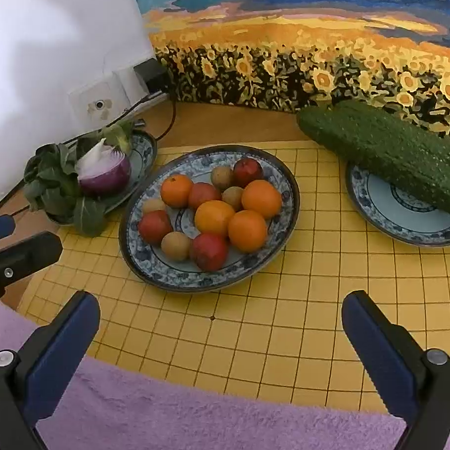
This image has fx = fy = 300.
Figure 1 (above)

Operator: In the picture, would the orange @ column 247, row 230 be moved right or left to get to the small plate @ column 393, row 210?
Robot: Right
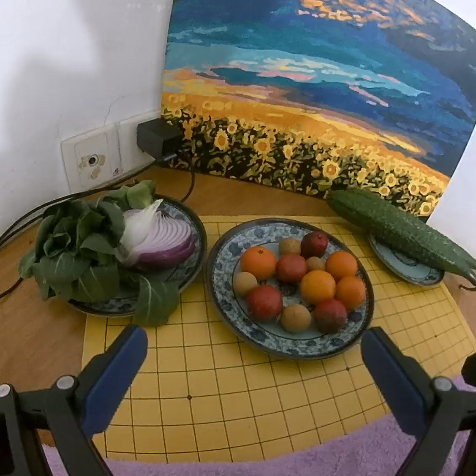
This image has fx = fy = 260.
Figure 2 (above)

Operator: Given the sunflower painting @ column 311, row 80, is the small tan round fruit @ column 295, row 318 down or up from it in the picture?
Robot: Down
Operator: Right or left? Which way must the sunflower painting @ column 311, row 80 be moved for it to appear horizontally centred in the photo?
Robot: Left
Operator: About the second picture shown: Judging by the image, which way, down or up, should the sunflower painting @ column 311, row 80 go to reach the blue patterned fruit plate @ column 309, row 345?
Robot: Down
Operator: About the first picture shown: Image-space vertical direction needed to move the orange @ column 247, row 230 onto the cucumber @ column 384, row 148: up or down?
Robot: Up
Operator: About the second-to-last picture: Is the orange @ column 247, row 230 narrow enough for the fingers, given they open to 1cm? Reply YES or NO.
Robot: NO
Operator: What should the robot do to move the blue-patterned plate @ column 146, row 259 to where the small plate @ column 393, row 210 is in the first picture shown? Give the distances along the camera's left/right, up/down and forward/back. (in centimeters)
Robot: 22.5cm to the right, 4.5cm up and 2.7cm back
